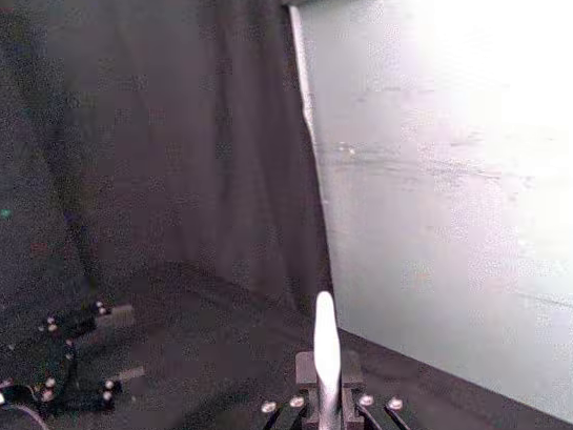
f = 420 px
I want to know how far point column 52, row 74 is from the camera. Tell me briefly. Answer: 692 mm, roughly.
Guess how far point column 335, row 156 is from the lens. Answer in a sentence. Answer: I'd estimate 859 mm.
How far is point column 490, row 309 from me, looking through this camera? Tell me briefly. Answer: Roughly 699 mm from the viewpoint.
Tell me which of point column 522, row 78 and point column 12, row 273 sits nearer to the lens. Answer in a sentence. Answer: Point column 522, row 78 is the nearer one.
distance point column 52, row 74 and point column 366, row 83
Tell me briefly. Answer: About 540 mm, straight-line.
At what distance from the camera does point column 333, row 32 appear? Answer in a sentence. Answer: It's 774 mm away.
